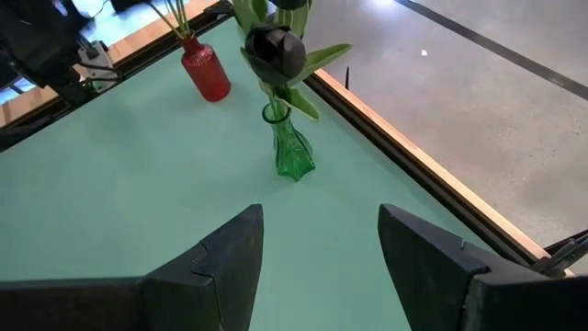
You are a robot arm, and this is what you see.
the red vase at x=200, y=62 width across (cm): 5.7
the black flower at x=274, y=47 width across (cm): 3.3
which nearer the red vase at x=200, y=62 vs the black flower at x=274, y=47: black flower
